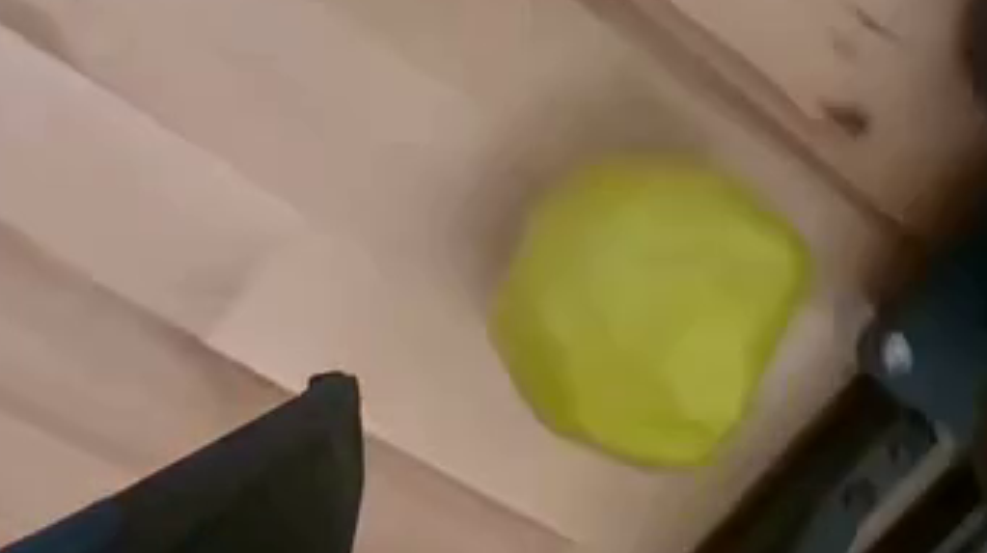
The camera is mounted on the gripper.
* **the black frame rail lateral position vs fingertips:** 41 mm to the right
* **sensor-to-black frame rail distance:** 286 mm
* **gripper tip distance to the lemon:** 95 mm
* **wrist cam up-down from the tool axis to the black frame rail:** 130 mm down
